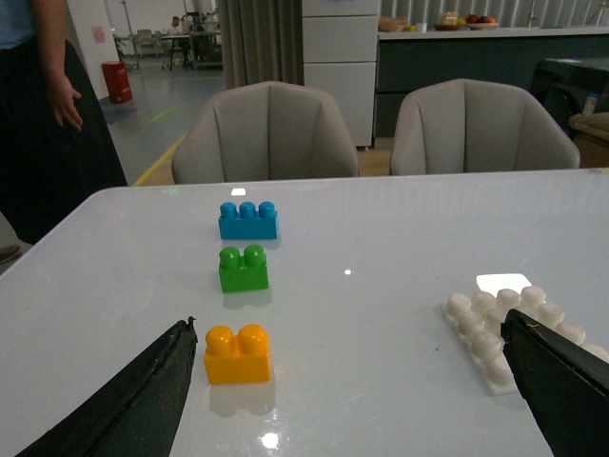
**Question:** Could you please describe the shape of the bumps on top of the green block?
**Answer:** Rounded

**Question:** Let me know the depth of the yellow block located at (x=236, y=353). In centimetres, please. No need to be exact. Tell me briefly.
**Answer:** Around 37 cm.

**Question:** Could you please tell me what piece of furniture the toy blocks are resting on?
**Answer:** A white table

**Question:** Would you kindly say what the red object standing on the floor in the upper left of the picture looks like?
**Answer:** A red bin or container

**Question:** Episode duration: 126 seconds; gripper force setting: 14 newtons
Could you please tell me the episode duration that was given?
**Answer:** 126 seconds

